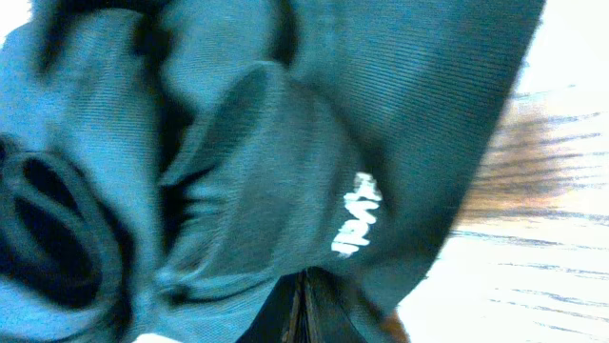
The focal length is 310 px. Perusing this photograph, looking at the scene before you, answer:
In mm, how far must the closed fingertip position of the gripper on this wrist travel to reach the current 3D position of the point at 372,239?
28

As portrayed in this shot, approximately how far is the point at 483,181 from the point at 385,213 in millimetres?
34

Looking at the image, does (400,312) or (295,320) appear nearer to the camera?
(295,320)

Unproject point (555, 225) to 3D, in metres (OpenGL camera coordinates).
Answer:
(0.079, -0.017, -0.095)

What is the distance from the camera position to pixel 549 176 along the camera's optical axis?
9.4 cm

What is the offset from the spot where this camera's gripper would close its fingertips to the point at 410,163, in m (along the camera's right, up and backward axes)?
(0.034, 0.037, -0.002)

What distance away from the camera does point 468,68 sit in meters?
0.087

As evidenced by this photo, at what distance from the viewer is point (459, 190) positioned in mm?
100

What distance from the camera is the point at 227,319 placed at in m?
0.106

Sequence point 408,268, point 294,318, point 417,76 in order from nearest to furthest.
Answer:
point 294,318, point 417,76, point 408,268

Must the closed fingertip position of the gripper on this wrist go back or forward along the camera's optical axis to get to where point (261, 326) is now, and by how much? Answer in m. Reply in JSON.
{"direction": "back", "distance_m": 0.036}

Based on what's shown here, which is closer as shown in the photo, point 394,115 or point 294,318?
point 294,318

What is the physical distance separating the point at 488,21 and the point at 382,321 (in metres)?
0.108

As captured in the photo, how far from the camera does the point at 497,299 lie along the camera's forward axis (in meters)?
0.106

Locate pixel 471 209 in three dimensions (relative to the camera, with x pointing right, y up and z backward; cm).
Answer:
(5.8, -1.3, -10.5)

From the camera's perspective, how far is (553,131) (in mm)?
91

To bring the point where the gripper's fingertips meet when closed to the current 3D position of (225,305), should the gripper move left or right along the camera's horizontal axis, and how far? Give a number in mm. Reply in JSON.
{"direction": "left", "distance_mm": 26}

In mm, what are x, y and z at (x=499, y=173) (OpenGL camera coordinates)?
(64, -1, -99)

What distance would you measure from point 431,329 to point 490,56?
0.324 ft

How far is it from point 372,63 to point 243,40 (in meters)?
0.042

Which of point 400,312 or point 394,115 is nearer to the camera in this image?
point 394,115

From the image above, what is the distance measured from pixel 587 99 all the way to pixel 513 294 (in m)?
0.065

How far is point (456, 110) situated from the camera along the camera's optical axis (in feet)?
0.299

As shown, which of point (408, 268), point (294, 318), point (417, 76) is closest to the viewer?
point (294, 318)

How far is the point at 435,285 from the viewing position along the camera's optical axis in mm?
115

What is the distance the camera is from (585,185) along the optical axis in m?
0.090

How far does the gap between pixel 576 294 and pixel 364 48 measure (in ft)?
0.334
